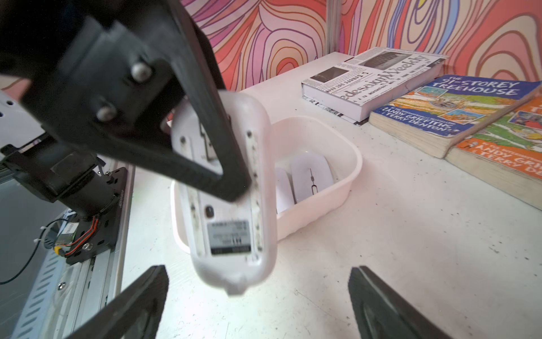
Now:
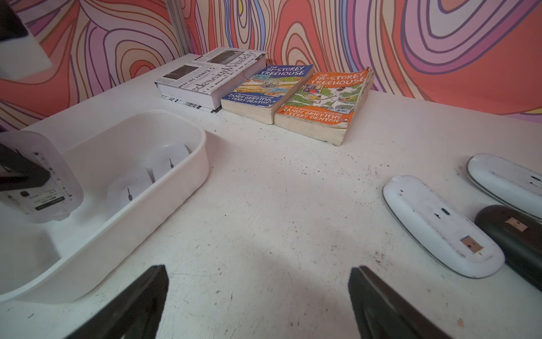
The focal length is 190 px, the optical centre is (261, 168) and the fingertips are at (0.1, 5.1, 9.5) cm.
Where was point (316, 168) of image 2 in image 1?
[521, 251]
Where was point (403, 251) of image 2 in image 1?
out of view
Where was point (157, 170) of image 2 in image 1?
[296, 177]
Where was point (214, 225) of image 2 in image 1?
[346, 261]
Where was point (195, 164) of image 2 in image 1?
[343, 189]
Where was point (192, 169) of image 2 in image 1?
[338, 193]
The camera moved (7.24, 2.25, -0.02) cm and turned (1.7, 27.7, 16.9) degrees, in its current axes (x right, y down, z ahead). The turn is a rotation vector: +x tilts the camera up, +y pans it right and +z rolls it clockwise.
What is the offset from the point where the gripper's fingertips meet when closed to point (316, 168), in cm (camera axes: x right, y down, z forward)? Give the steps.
In image 1: (521, 251)
Lens distortion: small
Without the rotation = (521, 251) rotated by (-1.7, -27.7, -16.9) degrees = (363, 186)
Shift in x = 363 − 316 = 47 px
Pixels from centre = 363 − 261 = 102 px
Depth = (focal length × move right − pixels from centre × move ahead) ÷ shift = (190 × 7.24 − 102 × (-0.02)) ÷ 47 = (1375.6 − (-2.04)) ÷ 47 = 1377.64 ÷ 47 = 29.3 cm
Right of the camera = (x − centre x) × depth ÷ focal length = (316 − 261) × 29.3 ÷ 190 = 8.5 cm
Down from the camera = (y − centre y) × depth ÷ focal length = (168 − 168) × 29.3 ÷ 190 = 0.0 cm
From the fingertips = (right, down, depth) − fingertips = (8.5, 0.0, 29.3) − (0.1, 5.1, 9.5) = (8.4, -5.1, 19.8) cm
Would the fingertips close on that exact spot? no
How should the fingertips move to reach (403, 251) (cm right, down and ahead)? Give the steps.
In image 1: out of view, so can't triangulate
Estimated depth ≈ 20.6 cm
Right of the camera ≈ 15.5 cm
Down from the camera ≈ 8.4 cm
From the fingertips = (right, down, depth) − fingertips = (15.5, 8.4, 20.6) − (0.1, 5.1, 9.5) = (15.4, 3.3, 11.1) cm
Would the fingertips close on that exact spot? no
